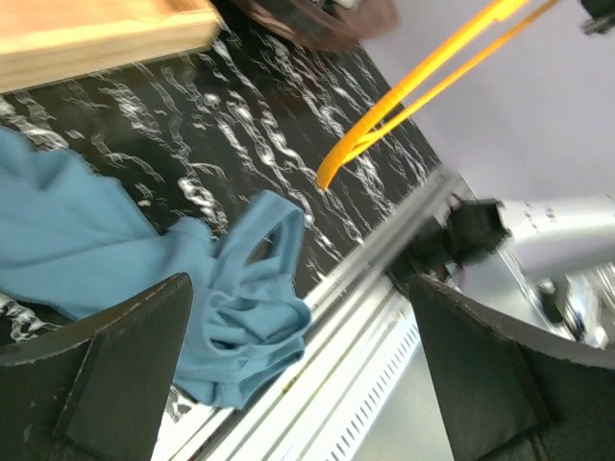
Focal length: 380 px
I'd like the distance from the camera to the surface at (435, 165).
82 cm.
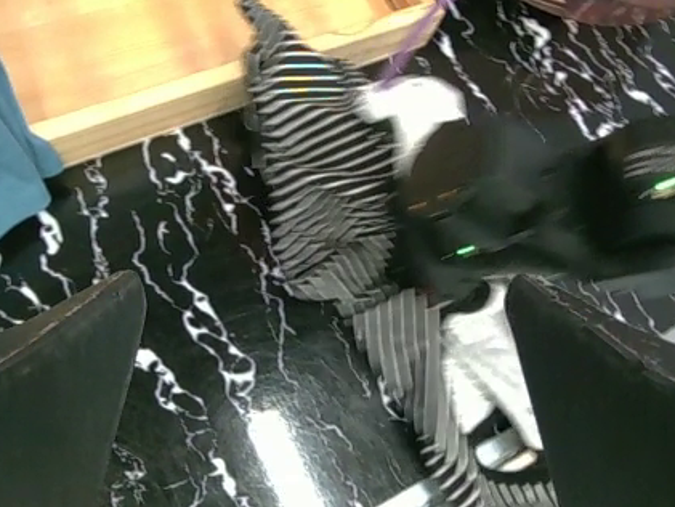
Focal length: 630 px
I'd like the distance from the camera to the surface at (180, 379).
48 cm.
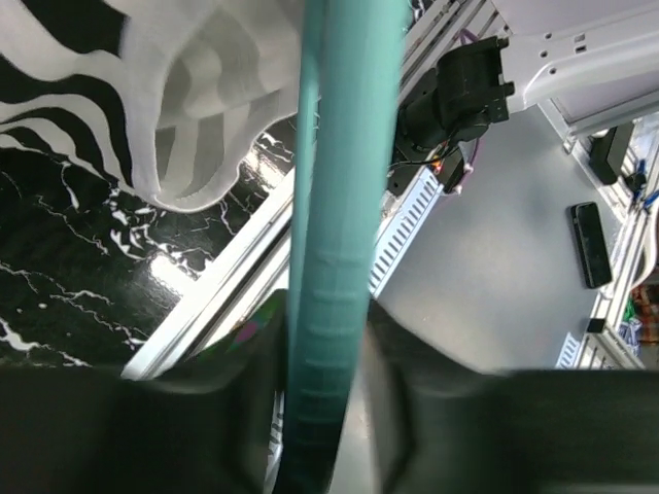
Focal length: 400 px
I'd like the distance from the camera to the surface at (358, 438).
44 cm.
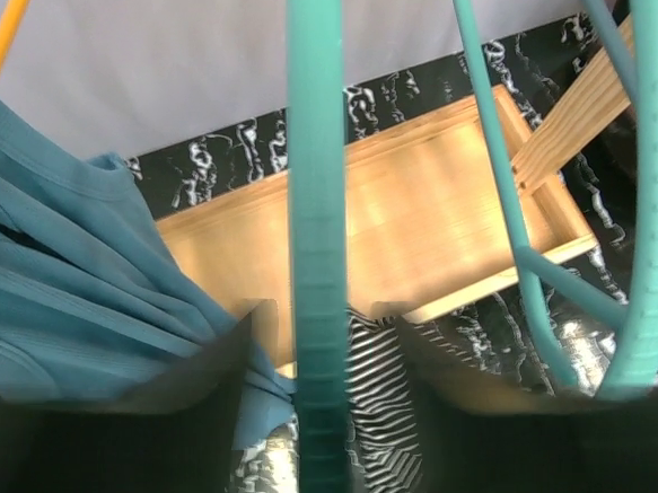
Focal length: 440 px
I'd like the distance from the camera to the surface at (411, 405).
8 cm.
